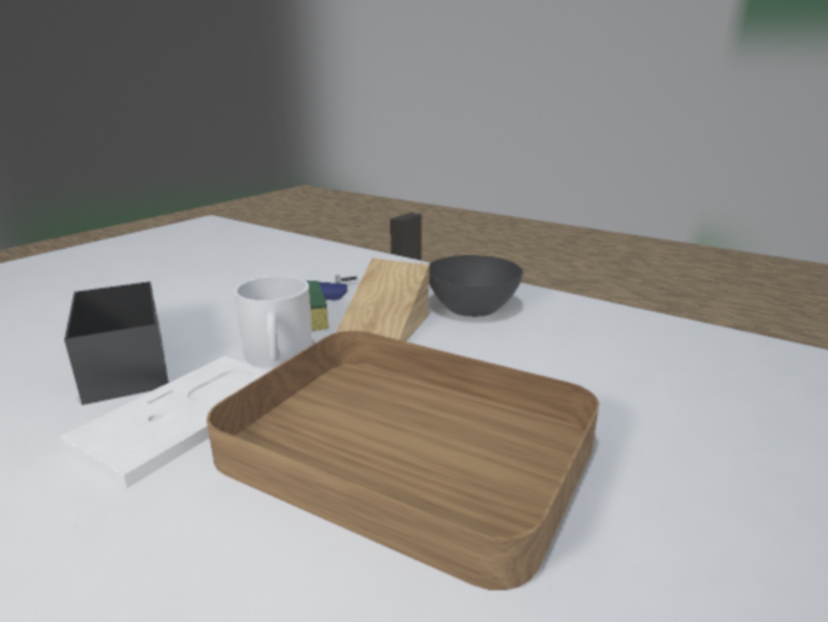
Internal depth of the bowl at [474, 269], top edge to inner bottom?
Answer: 5.7 cm
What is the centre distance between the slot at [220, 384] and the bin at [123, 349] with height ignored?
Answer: 15.2 cm
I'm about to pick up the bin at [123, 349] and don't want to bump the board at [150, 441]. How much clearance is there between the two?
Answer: 1.4 cm
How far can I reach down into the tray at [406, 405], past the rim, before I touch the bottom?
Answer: 4.3 cm
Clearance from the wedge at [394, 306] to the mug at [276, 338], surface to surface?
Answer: 1.9 cm
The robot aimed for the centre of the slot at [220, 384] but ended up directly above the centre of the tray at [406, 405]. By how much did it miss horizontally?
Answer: 21.9 cm
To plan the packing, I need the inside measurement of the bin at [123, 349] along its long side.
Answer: 14.6 cm
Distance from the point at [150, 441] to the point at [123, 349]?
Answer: 13.0 cm
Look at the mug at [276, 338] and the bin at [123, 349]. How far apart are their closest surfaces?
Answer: 8.7 cm
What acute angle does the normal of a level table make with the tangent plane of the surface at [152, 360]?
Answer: 0 degrees
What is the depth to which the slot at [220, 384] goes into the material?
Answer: 0.4 cm
